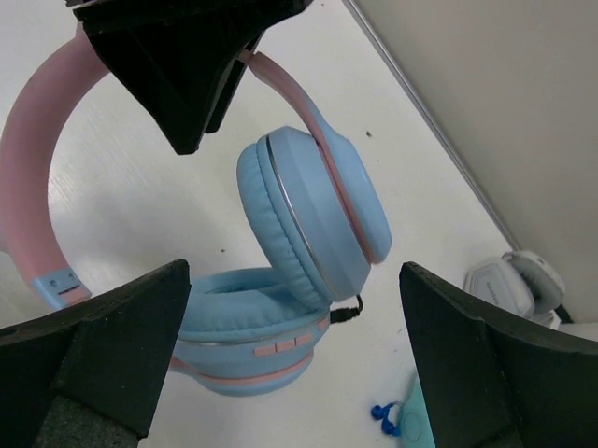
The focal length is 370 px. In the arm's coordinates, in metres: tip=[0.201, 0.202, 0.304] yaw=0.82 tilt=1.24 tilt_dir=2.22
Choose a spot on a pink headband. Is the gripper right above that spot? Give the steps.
Pink headband: pixel (63, 79)
Going straight down, the gripper lands at: (283, 272)
Error right in the picture ≈ -0.104 m
Error up in the picture ≈ 0.094 m
Picture right, in the arm's axes = (cos(yaw), sin(yaw)) = (cos(0.82), sin(0.82)) = (0.682, 0.731)
Picture up, in the arm's axes = (-sin(yaw), cos(yaw)) = (-0.731, 0.682)
Move = error right × picture right + error up × picture up = -0.104 × (0.682, 0.731) + 0.094 × (-0.731, 0.682) = (-0.140, -0.012) m
Target = tip + move = (0.201, 0.202) + (-0.140, -0.012) = (0.061, 0.190) m
Distance to move = √((-0.140)² + (-0.012)²) = 0.141 m
Lined up (within 0.02 m)? 0.141 ≥ 0.02, so no
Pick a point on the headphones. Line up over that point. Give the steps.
Headphones: pixel (254, 326)
Going straight down, the gripper lands at: (283, 272)
Error right in the picture ≈ -0.003 m
Error up in the picture ≈ -0.022 m
Picture right, in the arm's axes = (cos(yaw), sin(yaw)) = (cos(0.82), sin(0.82)) = (0.682, 0.731)
Picture up, in the arm's axes = (-sin(yaw), cos(yaw)) = (-0.731, 0.682)
Move = error right × picture right + error up × picture up = -0.003 × (0.682, 0.731) + (-0.022) × (-0.731, 0.682) = (0.014, -0.017) m
Target = tip + move = (0.201, 0.202) + (0.014, -0.017) = (0.215, 0.185) m
Distance to move = √(0.014² + (-0.017)²) = 0.022 m
Lined up already (within 0.02 m)? 0.022 ≥ 0.02, so no
